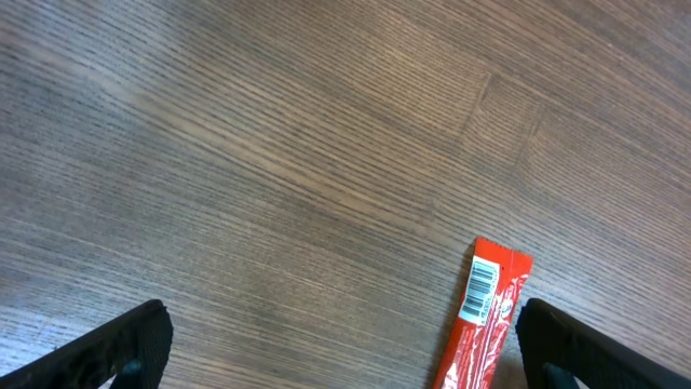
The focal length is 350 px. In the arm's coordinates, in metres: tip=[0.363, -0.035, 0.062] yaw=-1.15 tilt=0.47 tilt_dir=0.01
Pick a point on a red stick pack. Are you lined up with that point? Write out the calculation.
Red stick pack: pixel (482, 323)
Where the gripper would land: (314, 261)
Offset right in the picture ~ 0.086 m
Offset up in the picture ~ -0.034 m
Picture right, in the arm's axes = (cos(yaw), sin(yaw)) = (cos(-1.15), sin(-1.15)) = (0.408, -0.913)
Picture up, in the arm's axes = (-sin(yaw), cos(yaw)) = (0.913, 0.408)
Move = offset right * picture right + offset up * picture up = 0.086 * (0.408, -0.913) + (-0.034) * (0.913, 0.408) = (0.004, -0.092) m
New position = tip + move = (0.363, -0.035) + (0.004, -0.092) = (0.367, -0.127) m
Distance to move = sqrt(0.004**2 + (-0.092)**2) = 0.092 m
Lined up (within 0.02 m)? 0.092 >= 0.02, so no
